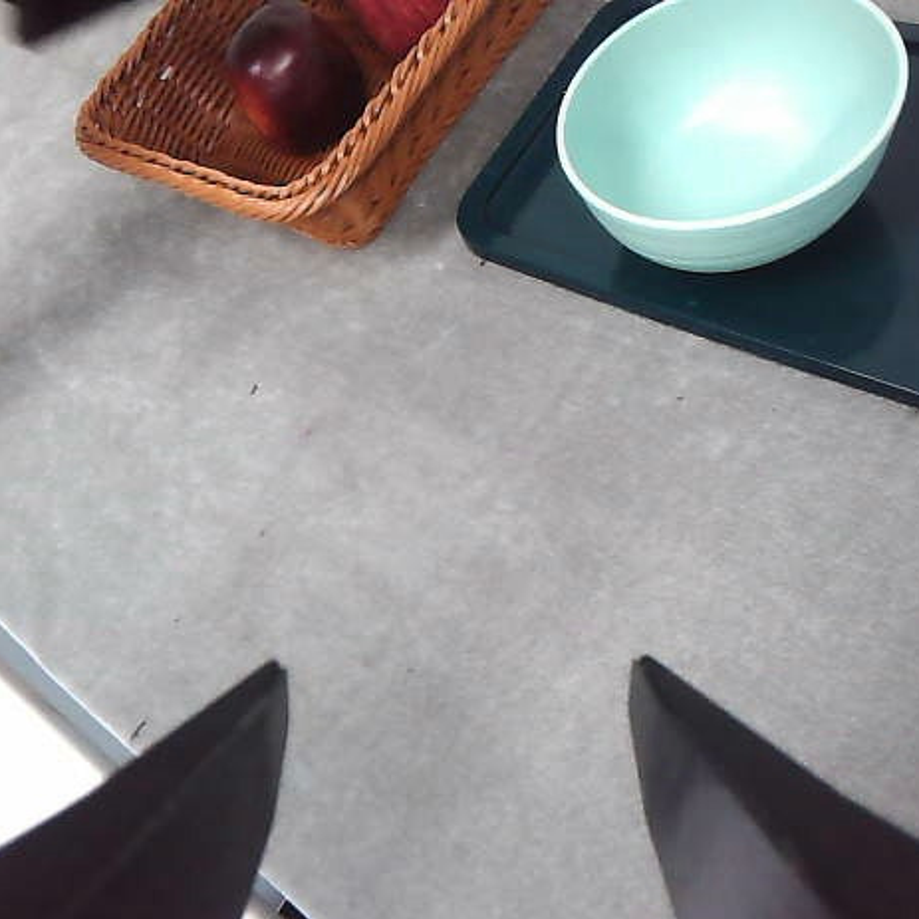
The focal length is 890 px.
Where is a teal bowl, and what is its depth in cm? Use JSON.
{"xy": [727, 124], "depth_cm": 37.4}
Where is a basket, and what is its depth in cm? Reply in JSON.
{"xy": [163, 120], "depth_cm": 48.8}
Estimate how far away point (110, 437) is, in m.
0.44
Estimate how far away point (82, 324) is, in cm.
49.0
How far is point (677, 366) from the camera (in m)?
0.35
